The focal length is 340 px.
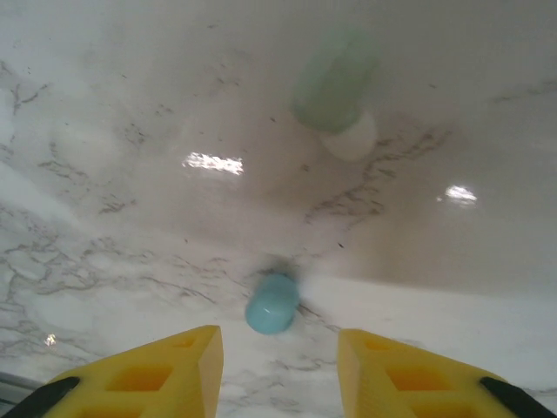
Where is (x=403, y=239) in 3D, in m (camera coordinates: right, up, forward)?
(0.035, -0.008, 0.096)

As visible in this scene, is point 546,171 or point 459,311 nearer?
point 546,171

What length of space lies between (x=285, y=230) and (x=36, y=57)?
0.083 metres

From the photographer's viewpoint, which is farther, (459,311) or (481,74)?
(459,311)

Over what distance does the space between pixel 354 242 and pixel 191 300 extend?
6.8cm

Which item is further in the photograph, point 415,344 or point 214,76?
point 415,344

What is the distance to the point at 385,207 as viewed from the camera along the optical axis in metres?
0.092

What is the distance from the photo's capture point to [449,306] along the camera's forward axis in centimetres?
10.5

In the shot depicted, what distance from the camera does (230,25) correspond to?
7.7cm

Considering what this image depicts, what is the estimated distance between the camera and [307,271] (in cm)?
11.0

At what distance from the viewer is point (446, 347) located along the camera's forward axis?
11.4 cm

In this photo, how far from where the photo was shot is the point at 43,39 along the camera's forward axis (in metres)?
0.089

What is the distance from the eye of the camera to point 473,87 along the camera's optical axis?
0.073 metres

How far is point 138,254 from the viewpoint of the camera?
12.4 centimetres

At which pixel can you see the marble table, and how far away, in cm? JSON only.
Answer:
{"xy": [104, 174], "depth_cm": 10.8}

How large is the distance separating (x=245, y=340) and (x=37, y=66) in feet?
0.373

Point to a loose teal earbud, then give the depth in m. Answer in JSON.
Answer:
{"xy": [271, 303], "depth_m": 0.105}

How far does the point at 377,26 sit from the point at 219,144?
47 mm

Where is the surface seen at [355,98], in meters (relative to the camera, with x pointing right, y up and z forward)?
(0.018, 0.026, 0.079)
